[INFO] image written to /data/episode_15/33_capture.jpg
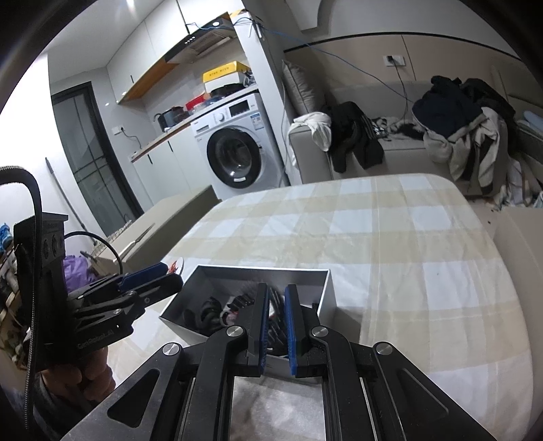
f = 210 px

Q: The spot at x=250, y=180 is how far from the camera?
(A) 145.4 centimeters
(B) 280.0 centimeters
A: A
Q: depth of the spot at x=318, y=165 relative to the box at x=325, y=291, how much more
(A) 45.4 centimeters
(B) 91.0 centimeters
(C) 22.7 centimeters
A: B
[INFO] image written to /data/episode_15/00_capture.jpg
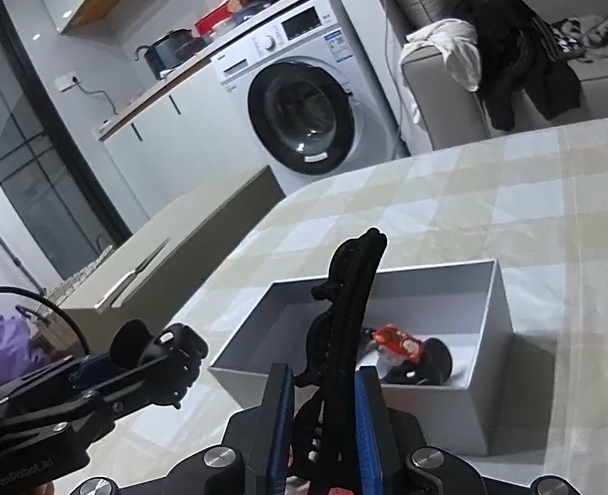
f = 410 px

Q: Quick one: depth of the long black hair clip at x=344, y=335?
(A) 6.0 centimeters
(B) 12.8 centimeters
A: B
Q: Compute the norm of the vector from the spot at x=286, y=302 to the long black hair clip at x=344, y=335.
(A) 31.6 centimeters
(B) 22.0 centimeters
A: B
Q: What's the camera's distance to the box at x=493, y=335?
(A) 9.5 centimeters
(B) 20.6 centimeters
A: B
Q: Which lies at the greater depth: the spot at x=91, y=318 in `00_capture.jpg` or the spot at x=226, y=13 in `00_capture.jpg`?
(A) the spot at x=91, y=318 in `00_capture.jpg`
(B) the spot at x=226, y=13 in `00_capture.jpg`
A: B
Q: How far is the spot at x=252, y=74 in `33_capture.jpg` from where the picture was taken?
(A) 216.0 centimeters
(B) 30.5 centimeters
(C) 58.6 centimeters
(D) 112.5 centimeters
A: D
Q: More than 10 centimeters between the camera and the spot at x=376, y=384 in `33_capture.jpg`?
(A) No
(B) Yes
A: A
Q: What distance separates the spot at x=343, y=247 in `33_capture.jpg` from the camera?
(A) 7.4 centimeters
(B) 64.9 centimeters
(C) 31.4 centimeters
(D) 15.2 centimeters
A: C
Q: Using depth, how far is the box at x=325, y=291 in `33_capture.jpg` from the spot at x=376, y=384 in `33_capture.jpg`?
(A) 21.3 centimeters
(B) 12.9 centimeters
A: B
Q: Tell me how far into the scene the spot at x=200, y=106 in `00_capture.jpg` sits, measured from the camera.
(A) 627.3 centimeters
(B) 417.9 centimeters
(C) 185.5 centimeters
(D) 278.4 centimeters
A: C
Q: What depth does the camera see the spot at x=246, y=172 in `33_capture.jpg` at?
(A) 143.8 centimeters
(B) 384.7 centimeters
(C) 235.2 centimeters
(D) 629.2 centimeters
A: A
